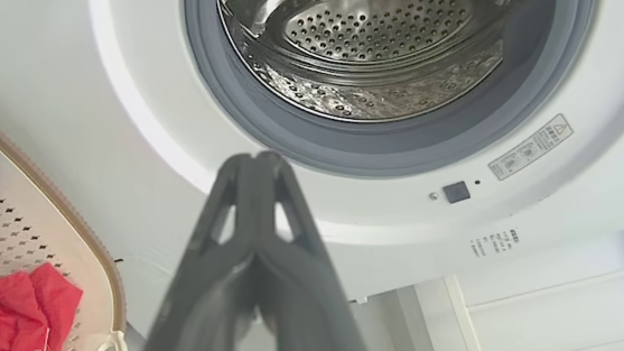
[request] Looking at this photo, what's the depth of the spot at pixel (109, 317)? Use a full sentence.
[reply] From where the picture was taken, the spot at pixel (109, 317) is about 55.0 cm away.
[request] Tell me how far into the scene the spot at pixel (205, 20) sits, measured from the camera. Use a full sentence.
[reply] Measured from the camera, the spot at pixel (205, 20) is 48.1 cm away.
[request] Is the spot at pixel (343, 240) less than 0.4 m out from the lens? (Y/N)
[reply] N
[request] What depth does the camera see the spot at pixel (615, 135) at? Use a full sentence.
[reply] The spot at pixel (615, 135) appears at a camera distance of 51.0 cm.
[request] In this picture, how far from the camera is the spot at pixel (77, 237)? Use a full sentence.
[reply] The spot at pixel (77, 237) sits 54.1 cm from the camera.
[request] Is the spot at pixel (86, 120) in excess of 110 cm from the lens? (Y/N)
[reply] N
